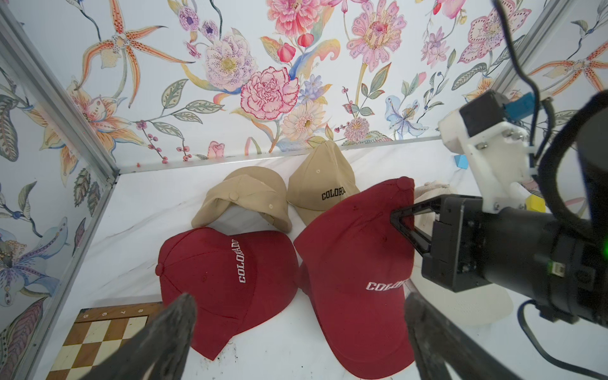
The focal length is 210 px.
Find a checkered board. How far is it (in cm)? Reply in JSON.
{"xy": [104, 327], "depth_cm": 31.0}
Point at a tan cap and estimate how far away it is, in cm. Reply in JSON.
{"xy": [252, 187], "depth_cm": 40.9}
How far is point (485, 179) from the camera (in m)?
0.166
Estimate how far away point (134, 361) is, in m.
0.063
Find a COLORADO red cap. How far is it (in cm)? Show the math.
Position in the image: (235, 272)
Edge pixels: (199, 228), (260, 323)
Size in the image = sqrt((260 - 199)^2 + (323 - 228)^2) = 113 px
Physical size ≈ 17.9 cm
Distance from the camera = focal length * physical size / size in the image = 210 * 17.9 / 113 = 33.3 cm
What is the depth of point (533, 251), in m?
0.132
